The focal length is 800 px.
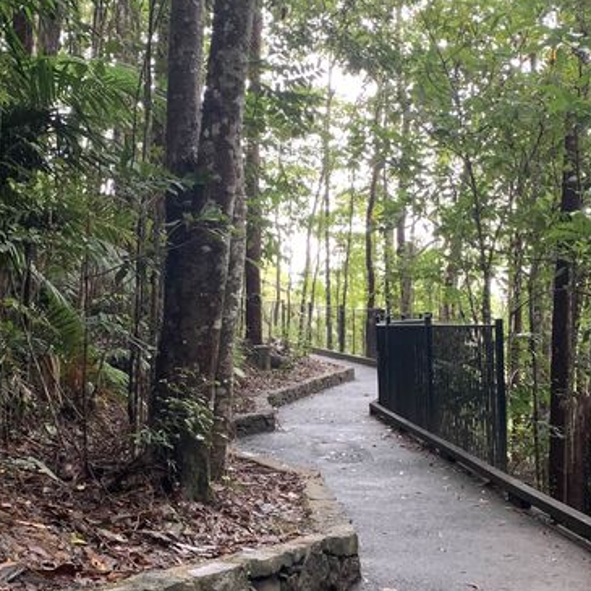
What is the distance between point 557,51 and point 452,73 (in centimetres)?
141

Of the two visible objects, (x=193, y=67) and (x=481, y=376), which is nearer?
(x=193, y=67)

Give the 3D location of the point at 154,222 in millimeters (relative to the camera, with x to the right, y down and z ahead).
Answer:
(-926, -471, 5367)

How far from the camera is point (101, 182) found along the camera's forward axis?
5.35m

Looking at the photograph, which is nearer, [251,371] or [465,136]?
[465,136]

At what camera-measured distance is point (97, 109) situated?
4.95 meters

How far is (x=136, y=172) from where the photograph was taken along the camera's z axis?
4.83 meters

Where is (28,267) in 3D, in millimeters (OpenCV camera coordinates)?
(-1639, -160, 5002)

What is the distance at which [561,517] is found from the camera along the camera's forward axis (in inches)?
256

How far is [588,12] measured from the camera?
7761mm

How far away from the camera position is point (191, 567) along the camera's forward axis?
12.2 ft

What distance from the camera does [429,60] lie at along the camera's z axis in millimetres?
8706

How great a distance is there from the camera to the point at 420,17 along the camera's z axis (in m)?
9.14

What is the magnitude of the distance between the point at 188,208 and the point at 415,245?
14.9 meters

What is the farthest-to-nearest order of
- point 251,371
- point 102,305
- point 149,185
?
point 251,371
point 102,305
point 149,185

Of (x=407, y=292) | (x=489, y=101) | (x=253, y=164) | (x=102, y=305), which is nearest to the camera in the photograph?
(x=102, y=305)

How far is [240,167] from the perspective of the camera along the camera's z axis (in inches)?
225

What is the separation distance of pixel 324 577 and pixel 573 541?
2.42m

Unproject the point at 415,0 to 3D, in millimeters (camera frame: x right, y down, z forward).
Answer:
(1355, -3289, 9273)

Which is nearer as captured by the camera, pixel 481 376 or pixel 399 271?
pixel 481 376

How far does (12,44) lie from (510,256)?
5.98 m

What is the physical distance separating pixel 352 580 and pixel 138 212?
9.02ft

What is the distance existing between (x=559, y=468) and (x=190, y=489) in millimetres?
4571
